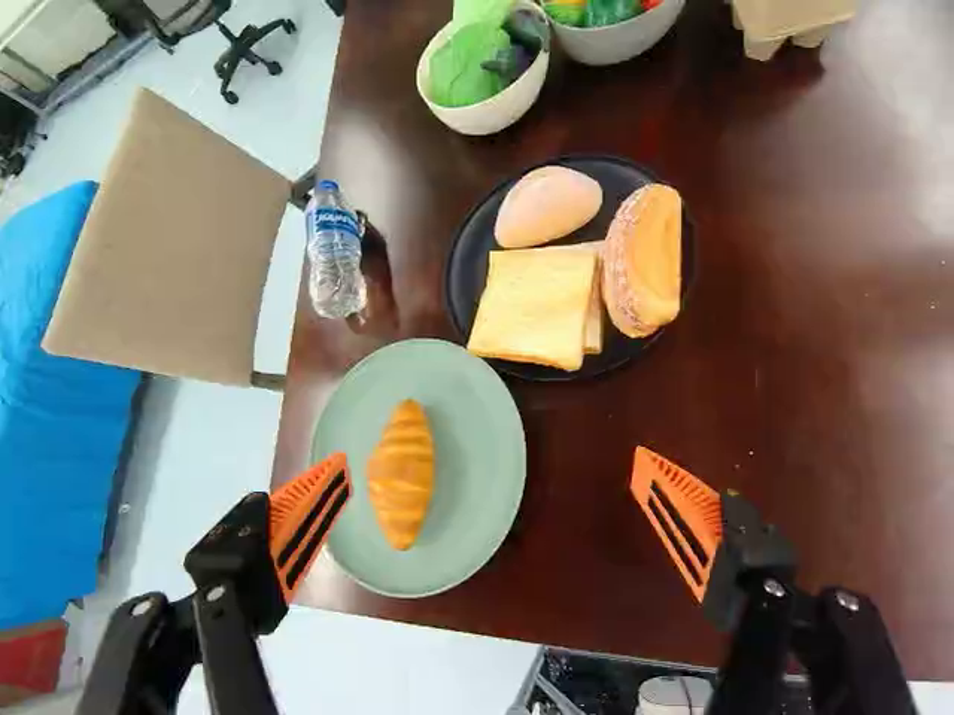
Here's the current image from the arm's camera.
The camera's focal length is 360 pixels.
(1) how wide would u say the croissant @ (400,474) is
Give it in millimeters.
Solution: 67
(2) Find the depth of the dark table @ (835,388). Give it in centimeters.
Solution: 27.6
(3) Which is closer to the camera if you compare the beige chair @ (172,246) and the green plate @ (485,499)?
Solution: green plate
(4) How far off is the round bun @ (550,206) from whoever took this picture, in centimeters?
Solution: 34.5
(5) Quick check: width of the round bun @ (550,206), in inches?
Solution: 2.7
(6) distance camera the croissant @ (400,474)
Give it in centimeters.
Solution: 34.1
